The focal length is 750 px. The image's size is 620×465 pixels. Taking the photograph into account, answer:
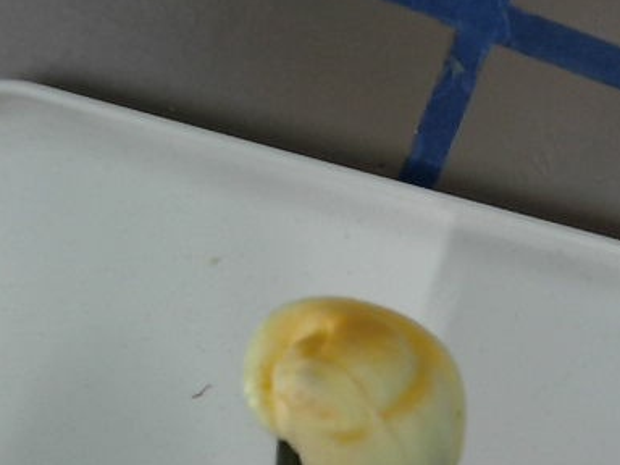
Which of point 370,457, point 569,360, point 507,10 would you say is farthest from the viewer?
point 569,360

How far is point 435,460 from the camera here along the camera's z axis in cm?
13.9

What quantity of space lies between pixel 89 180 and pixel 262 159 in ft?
0.160

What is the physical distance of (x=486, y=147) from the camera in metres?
0.195

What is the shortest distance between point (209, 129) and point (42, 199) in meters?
0.051

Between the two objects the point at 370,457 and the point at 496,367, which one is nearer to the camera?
the point at 370,457

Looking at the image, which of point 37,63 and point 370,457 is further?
point 37,63

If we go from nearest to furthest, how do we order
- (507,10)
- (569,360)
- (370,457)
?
(370,457)
(507,10)
(569,360)

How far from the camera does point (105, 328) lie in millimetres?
215

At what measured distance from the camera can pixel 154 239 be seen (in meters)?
0.207

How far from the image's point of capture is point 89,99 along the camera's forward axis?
0.192m

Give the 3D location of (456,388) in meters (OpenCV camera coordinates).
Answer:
(0.029, 0.031, 0.152)

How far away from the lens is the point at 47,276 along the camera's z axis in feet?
0.697

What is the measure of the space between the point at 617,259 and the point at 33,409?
0.563 ft

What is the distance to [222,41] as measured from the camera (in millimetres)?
192

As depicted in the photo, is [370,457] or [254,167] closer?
[370,457]

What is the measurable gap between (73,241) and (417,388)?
111 millimetres

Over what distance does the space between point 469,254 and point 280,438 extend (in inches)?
3.14

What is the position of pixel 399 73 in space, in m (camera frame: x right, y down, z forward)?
(0.023, -0.041, 0.191)

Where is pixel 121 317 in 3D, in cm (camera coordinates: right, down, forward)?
(-5.4, 2.4, 21.4)

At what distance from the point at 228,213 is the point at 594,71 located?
102mm

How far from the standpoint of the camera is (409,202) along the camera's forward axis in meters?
0.198

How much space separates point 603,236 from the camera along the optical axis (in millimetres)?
198
